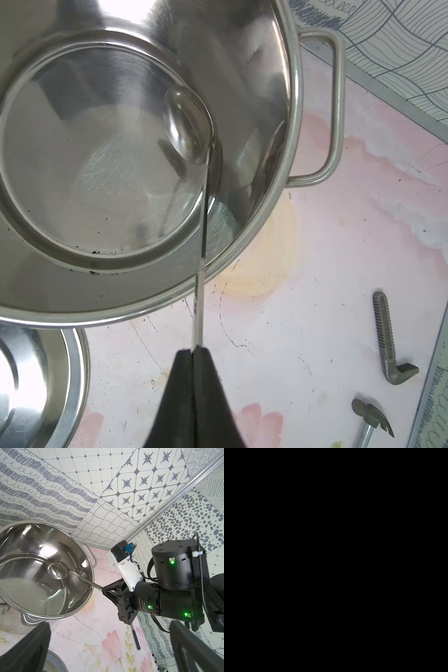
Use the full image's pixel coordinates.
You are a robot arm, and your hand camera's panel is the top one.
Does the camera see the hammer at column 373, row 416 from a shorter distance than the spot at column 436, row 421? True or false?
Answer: true
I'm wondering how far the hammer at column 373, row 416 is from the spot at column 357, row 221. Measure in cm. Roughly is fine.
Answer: 25 centimetres
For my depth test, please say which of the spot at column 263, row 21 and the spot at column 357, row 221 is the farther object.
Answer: the spot at column 357, row 221
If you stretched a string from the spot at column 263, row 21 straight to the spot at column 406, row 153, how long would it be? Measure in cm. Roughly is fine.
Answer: 35 centimetres
